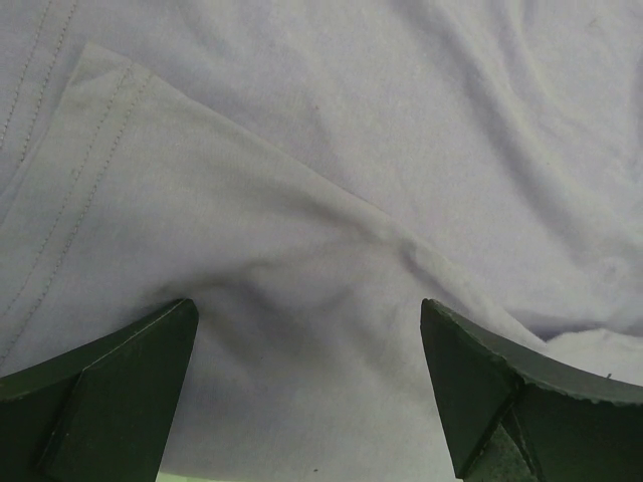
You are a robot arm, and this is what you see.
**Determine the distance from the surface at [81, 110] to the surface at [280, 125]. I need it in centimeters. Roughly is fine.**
7 centimeters

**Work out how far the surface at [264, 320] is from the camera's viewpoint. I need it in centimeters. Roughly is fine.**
17 centimeters

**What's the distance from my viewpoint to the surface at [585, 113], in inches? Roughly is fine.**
10 inches

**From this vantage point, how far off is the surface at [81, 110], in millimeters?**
137 millimeters

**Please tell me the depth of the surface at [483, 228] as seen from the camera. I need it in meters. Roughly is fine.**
0.21 meters

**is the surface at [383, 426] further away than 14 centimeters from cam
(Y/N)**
Y

